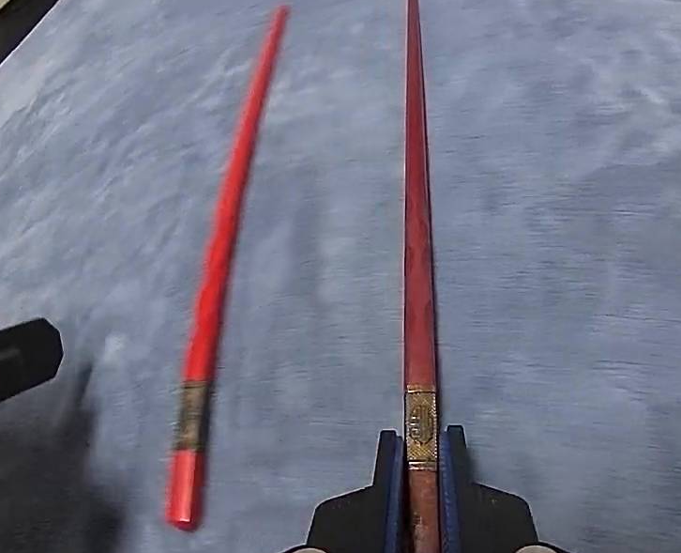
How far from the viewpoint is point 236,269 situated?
0.181 m

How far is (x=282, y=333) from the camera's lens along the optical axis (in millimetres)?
162

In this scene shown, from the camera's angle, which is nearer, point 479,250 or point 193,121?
point 479,250

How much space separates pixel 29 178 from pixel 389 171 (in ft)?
0.641

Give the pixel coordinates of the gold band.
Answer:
(422,428)

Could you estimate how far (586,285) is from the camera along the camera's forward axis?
13.9 centimetres

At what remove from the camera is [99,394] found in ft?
0.566

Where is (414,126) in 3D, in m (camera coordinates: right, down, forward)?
(0.024, -0.051, 0.191)

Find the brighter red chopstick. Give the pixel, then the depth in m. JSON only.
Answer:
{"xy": [224, 249], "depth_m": 0.183}

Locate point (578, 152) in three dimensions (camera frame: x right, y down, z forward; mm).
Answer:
(72, -39, 165)

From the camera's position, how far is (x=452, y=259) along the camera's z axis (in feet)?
0.516

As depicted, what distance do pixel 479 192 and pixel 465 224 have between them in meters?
0.013

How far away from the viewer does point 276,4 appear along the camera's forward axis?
281 mm

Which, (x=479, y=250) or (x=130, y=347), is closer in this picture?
(x=479, y=250)

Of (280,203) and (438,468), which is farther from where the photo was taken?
(280,203)

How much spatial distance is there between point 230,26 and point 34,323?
0.634 ft

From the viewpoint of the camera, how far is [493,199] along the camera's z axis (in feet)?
0.540

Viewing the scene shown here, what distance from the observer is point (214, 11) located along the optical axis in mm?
300

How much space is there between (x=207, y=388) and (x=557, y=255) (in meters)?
0.102
